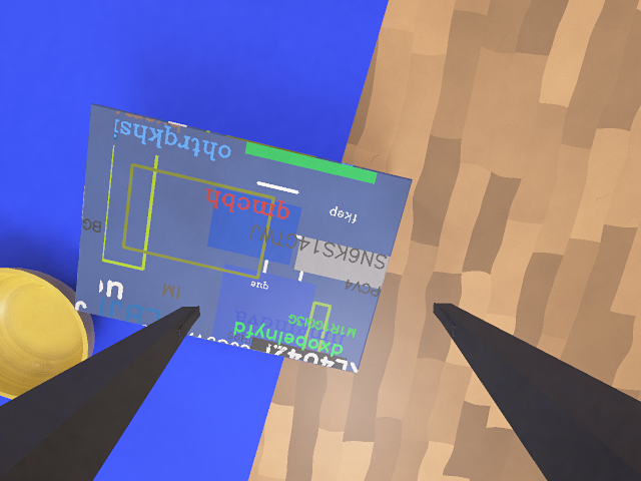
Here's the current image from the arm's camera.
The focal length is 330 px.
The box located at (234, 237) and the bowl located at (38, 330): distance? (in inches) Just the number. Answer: 6.9
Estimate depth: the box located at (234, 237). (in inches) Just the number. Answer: 6.1
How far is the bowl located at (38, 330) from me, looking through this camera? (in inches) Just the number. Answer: 8.8
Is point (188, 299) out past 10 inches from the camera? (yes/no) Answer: No.
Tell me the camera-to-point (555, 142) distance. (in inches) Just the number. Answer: 7.6
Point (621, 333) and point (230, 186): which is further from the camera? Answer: point (621, 333)
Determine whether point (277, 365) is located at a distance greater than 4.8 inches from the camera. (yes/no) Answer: Yes.
